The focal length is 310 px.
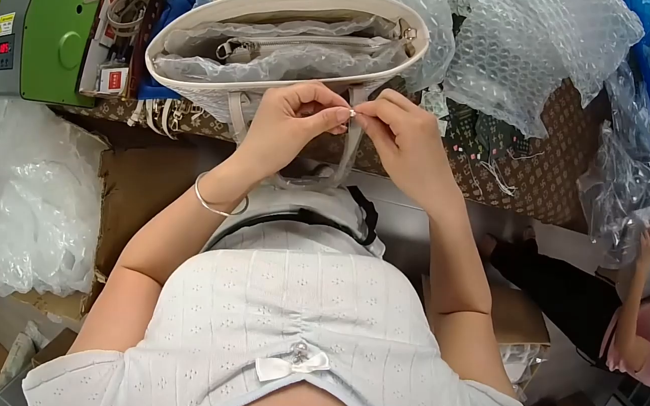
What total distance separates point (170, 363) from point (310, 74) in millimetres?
367

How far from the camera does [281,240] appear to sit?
340 mm

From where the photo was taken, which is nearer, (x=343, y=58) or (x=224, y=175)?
(x=224, y=175)

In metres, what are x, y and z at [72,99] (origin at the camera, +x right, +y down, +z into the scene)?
(-0.505, -0.210, 0.446)

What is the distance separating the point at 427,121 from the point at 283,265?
0.18 meters

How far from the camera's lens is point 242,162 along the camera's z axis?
27.8 centimetres

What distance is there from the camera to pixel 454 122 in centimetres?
61.4

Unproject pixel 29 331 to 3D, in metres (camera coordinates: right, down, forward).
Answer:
(-2.136, 1.018, 1.349)

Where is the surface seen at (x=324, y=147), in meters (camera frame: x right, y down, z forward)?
(0.000, -0.105, 0.586)

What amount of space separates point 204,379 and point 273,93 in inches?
9.44

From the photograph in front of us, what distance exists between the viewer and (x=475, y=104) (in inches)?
21.16

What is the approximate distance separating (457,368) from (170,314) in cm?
27.1

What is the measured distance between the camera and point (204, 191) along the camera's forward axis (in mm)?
293

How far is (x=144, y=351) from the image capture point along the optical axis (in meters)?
0.17

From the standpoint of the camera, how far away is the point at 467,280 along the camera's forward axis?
1.058 ft

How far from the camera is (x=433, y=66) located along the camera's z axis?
49.1cm

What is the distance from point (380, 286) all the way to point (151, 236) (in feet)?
0.82

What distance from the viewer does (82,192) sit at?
581 mm

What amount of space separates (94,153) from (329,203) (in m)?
0.73
